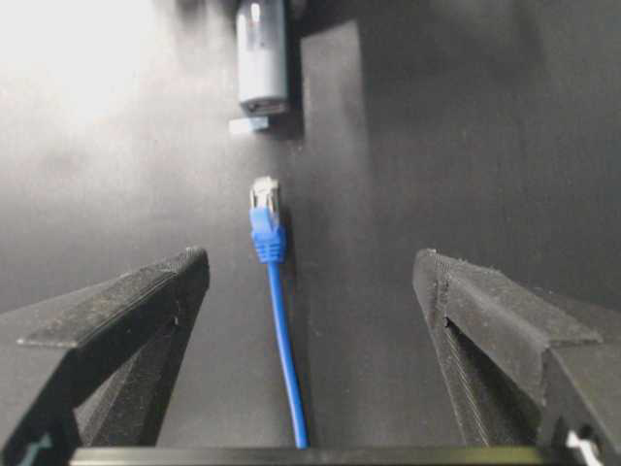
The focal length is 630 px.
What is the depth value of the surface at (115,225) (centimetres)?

28.6

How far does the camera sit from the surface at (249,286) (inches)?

10.8

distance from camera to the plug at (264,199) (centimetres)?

26.9

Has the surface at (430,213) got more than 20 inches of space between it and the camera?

Nope.

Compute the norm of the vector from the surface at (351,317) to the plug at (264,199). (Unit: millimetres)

63

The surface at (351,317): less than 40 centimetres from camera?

Yep.

